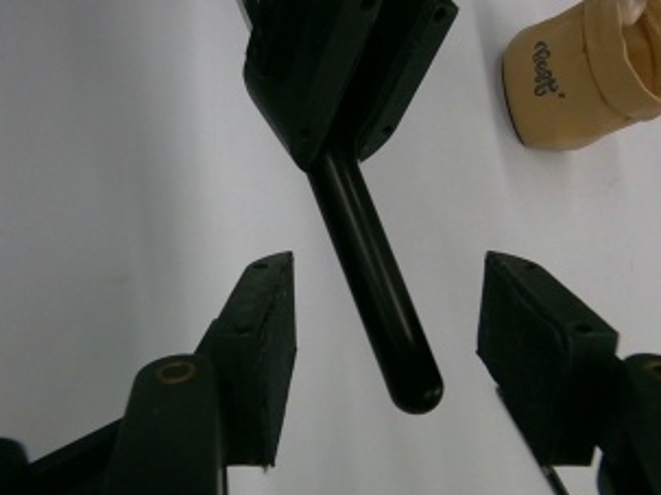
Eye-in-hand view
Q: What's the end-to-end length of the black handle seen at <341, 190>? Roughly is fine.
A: 6 cm
